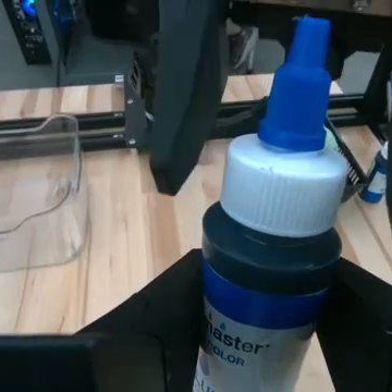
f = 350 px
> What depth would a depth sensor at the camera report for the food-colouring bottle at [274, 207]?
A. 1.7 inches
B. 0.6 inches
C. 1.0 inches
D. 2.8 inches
D.
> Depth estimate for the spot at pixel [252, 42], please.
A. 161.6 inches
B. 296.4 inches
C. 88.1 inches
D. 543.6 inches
C.
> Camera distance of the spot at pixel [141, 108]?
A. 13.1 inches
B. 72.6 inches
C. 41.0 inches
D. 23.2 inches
D.
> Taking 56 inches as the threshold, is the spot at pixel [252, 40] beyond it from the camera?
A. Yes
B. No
A.
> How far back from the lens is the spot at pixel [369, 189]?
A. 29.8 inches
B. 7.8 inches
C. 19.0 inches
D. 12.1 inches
C.
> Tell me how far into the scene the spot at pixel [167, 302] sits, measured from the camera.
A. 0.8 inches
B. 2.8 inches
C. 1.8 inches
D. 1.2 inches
B.
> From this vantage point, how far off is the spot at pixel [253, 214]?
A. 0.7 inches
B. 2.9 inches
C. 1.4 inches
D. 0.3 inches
B.
